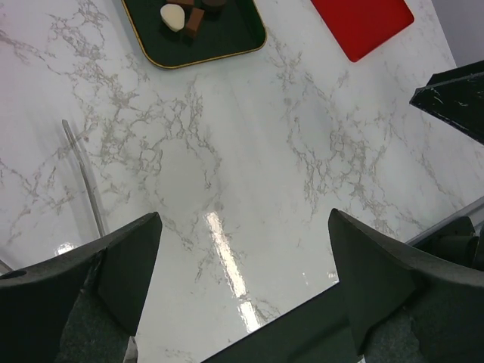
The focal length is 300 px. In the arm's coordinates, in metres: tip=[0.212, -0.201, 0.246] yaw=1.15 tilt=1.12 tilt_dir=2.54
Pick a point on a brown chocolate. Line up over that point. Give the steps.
Brown chocolate: at (192, 26)
Where the gripper would land: (177, 235)
Error right in the image: about 0.001 m
Error up in the image: about 0.269 m
Image right, in the arm's axes = (cos(yaw), sin(yaw)) = (cos(1.15), sin(1.15)) = (0.408, 0.913)
Image up, in the arm's axes = (-sin(yaw), cos(yaw)) = (-0.913, 0.408)
Move = error right * image right + error up * image up = 0.001 * (0.408, 0.913) + 0.269 * (-0.913, 0.408) = (-0.245, 0.111) m
Goal = tip + move = (0.212, -0.201) + (-0.245, 0.111) = (-0.033, -0.090) m
Distance to move = sqrt((-0.245)^2 + 0.111^2) = 0.269 m
Lined up before the move (within 0.02 m)? 0.269 >= 0.02, so no
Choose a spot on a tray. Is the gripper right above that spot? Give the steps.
Tray: at (234, 32)
Where the gripper would land: (177, 235)
Error right in the image: about 0.067 m
Error up in the image: about 0.294 m
Image right, in the arm's axes = (cos(yaw), sin(yaw)) = (cos(1.15), sin(1.15)) = (0.408, 0.913)
Image up, in the arm's axes = (-sin(yaw), cos(yaw)) = (-0.913, 0.408)
Move = error right * image right + error up * image up = 0.067 * (0.408, 0.913) + 0.294 * (-0.913, 0.408) = (-0.241, 0.181) m
Goal = tip + move = (0.212, -0.201) + (-0.241, 0.181) = (-0.029, -0.020) m
Distance to move = sqrt((-0.241)^2 + 0.181^2) = 0.301 m
Lined up (within 0.02 m)? 0.301 >= 0.02, so no
